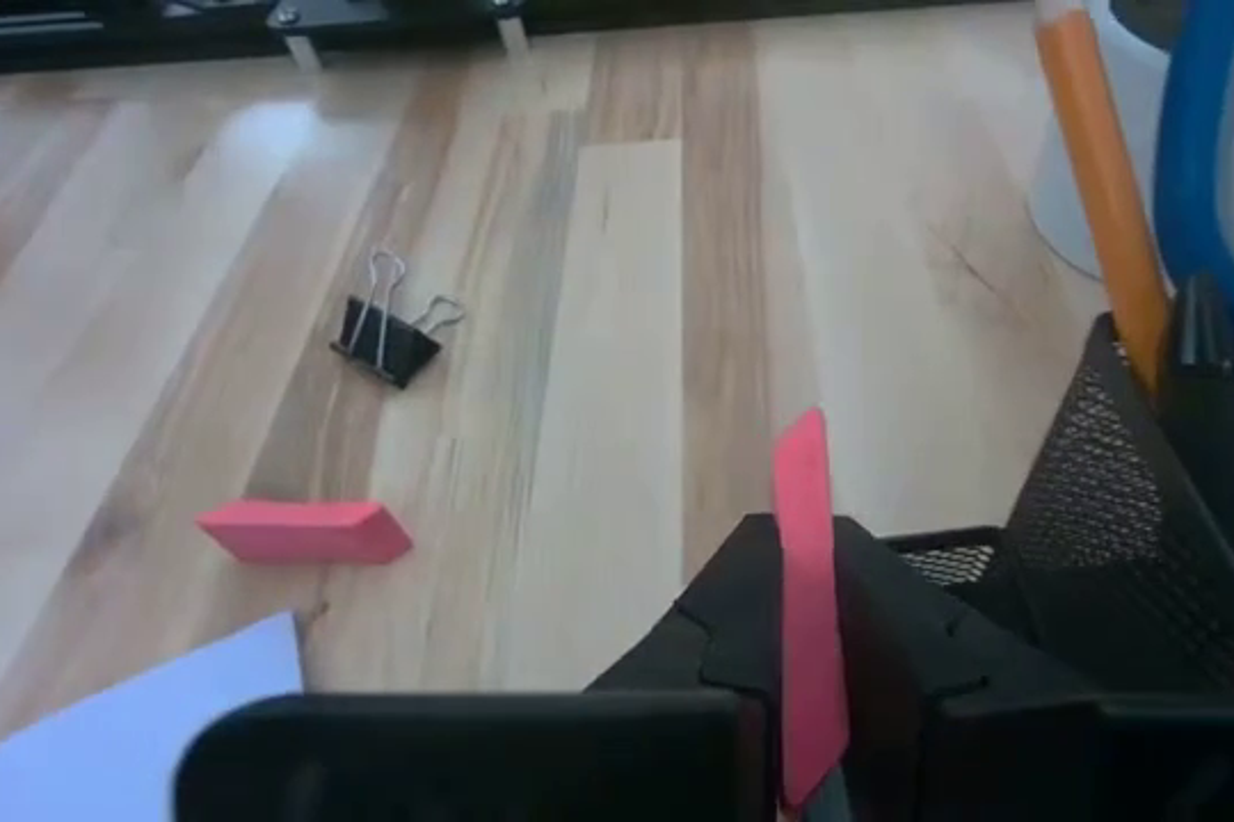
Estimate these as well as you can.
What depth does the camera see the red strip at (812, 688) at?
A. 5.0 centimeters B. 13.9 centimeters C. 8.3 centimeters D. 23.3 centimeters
C. 8.3 centimeters
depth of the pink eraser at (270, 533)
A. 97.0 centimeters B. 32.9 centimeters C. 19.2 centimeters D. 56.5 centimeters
C. 19.2 centimeters
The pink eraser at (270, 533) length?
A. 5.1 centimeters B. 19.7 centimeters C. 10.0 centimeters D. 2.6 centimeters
A. 5.1 centimeters
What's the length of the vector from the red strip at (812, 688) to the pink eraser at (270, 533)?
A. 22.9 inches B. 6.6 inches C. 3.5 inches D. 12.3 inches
B. 6.6 inches
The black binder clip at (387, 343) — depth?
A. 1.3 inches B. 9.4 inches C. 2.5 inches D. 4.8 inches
B. 9.4 inches
